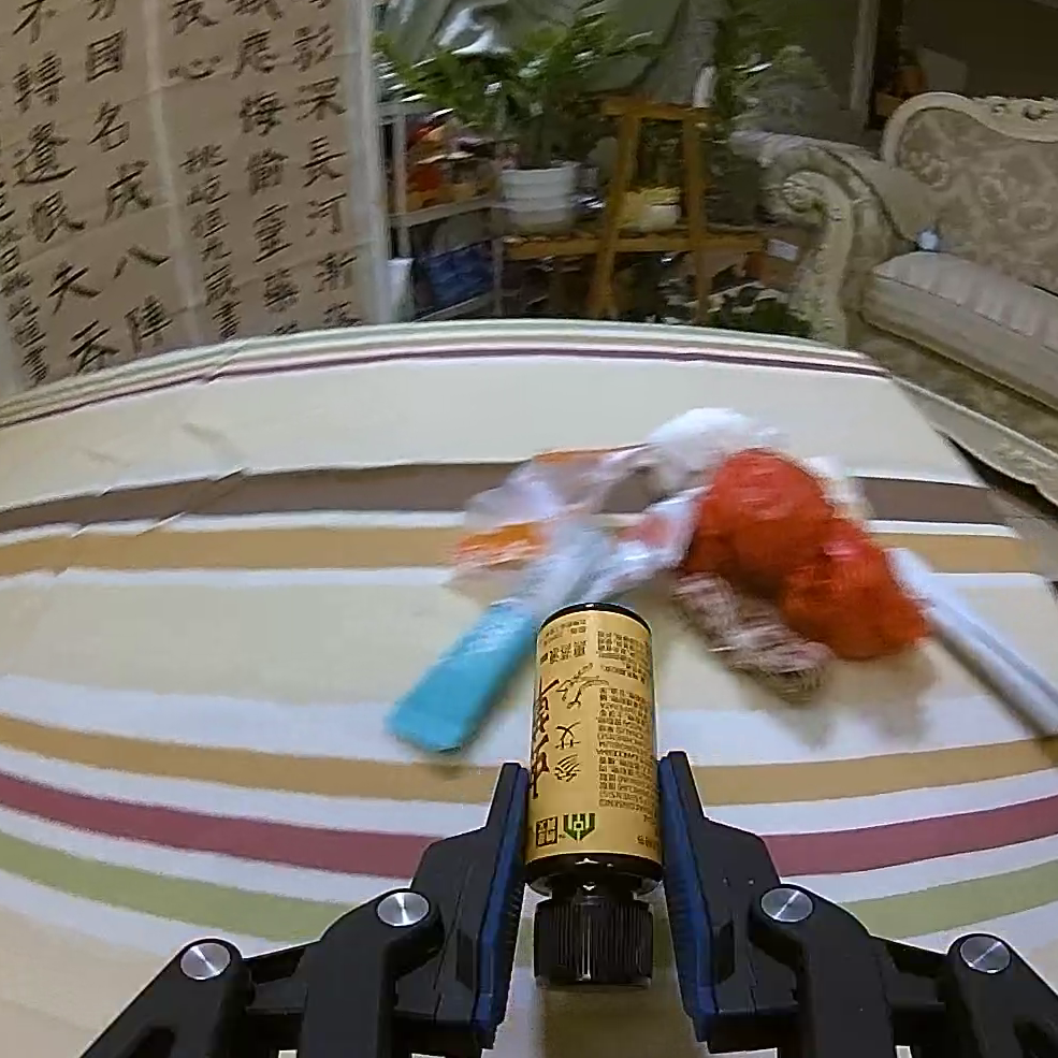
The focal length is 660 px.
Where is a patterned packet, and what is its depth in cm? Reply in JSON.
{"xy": [756, 640], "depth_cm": 18.1}
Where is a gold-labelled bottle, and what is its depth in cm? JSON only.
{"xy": [595, 737], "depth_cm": 11.1}
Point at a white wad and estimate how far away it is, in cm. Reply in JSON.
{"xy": [703, 436], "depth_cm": 22.4}
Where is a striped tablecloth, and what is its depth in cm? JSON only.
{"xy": [155, 629], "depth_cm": 19.1}
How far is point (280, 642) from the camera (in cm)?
19.1
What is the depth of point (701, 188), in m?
1.059
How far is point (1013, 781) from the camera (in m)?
0.160
